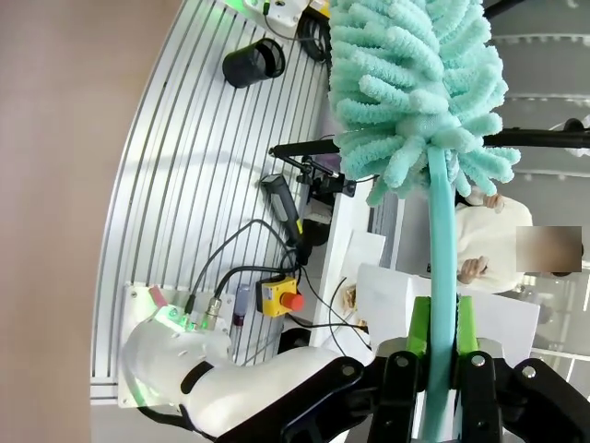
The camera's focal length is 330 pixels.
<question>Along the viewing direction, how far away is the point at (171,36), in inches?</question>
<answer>It's 18.2 inches away.</answer>
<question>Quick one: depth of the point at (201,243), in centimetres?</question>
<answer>I'd estimate 56.3 centimetres.</answer>
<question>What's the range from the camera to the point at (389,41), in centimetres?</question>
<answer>Maybe 11.4 centimetres.</answer>
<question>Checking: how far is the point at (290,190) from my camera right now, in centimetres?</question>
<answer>That's 73.0 centimetres.</answer>
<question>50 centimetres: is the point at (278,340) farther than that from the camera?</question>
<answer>yep</answer>
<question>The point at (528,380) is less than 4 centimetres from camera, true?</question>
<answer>nope</answer>
